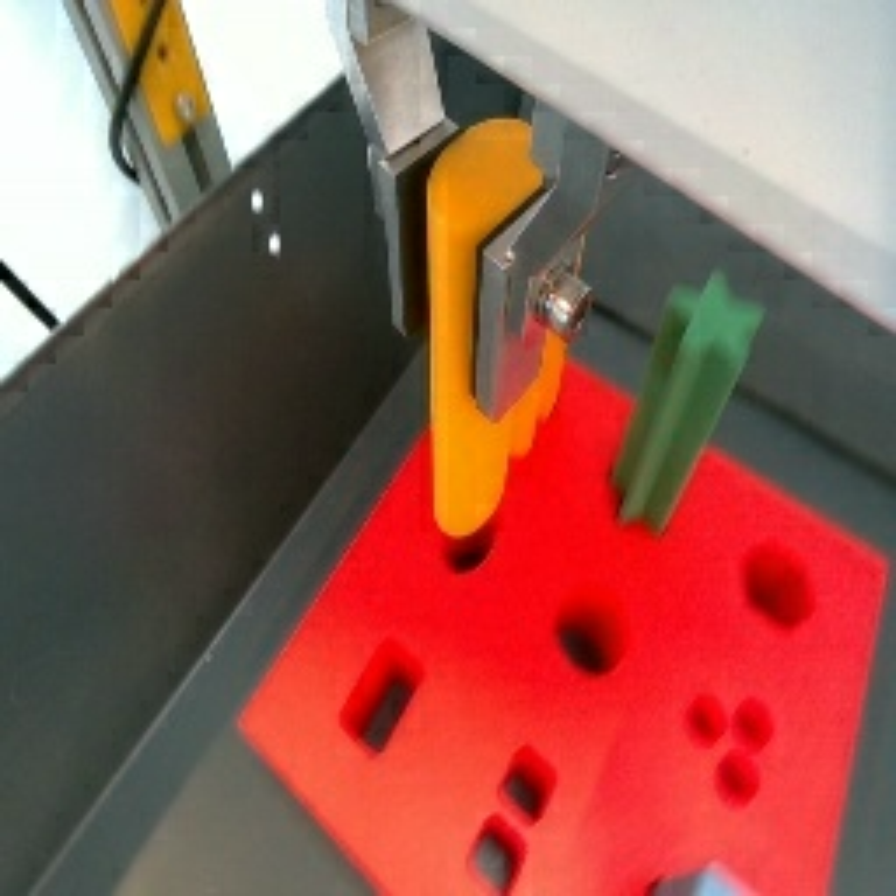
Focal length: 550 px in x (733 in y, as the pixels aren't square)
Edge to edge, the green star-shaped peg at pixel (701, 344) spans 3.3 centimeters.
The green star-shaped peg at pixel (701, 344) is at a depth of 20.5 centimeters.
